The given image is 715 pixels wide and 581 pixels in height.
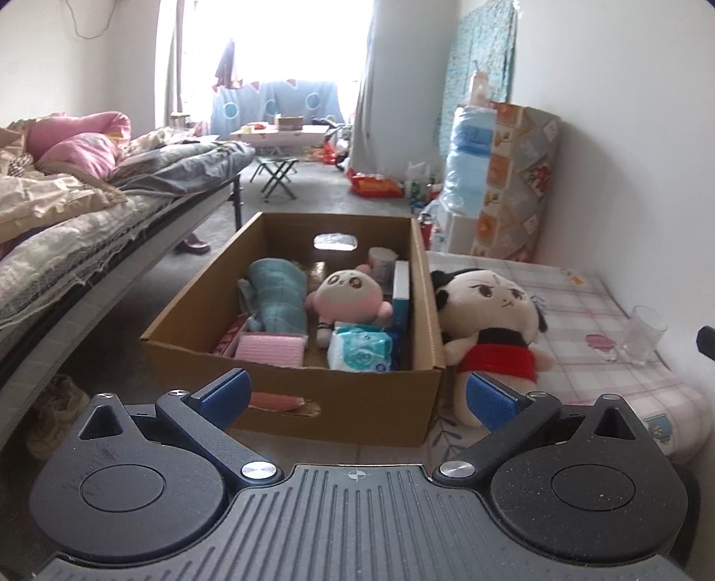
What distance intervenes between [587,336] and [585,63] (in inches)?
30.36

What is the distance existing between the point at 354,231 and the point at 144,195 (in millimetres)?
571

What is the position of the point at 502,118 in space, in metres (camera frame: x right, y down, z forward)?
(0.404, -0.505, 0.793)

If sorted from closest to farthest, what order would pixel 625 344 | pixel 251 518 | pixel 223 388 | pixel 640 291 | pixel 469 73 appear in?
pixel 251 518, pixel 223 388, pixel 625 344, pixel 640 291, pixel 469 73

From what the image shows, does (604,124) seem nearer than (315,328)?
No

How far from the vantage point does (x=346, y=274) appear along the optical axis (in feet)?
1.51

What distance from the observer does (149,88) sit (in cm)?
214.9

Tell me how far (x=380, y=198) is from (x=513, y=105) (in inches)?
67.63

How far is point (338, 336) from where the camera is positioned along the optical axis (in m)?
0.38

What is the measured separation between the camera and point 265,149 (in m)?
2.44

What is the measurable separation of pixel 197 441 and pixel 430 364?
226 millimetres

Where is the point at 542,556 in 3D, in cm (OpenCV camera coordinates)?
(3.0, 4.2, 3.6)

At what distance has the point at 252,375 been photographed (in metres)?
0.27

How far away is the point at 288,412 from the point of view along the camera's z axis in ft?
1.08

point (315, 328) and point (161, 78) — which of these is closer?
point (315, 328)

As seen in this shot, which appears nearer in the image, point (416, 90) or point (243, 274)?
point (243, 274)

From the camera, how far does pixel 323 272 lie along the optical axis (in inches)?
21.96

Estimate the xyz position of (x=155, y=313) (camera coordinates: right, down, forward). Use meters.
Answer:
(-0.770, 0.063, 1.090)

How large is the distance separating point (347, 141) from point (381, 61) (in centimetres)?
111.0

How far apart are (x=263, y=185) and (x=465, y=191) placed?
1.92m

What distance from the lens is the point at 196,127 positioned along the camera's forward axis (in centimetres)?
315.0

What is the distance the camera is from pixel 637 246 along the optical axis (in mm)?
521

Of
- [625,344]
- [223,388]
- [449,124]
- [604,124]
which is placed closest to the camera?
[223,388]
